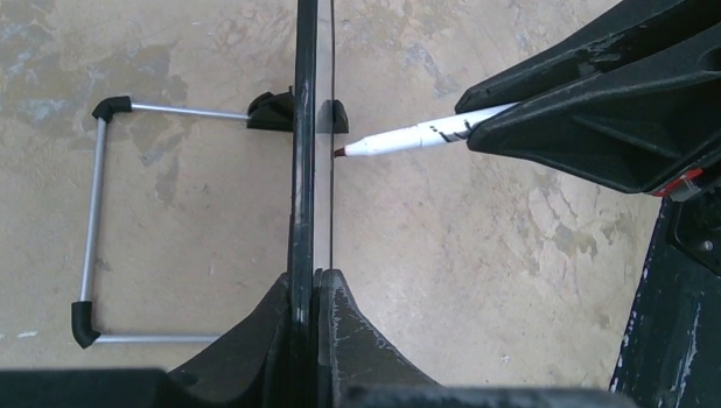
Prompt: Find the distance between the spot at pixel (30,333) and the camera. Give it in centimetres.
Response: 27.2 cm

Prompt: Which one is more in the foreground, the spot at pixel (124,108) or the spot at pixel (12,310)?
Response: The spot at pixel (12,310)

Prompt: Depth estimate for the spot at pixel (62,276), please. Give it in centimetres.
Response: 28.5 cm

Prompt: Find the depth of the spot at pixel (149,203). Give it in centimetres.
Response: 31.5 cm

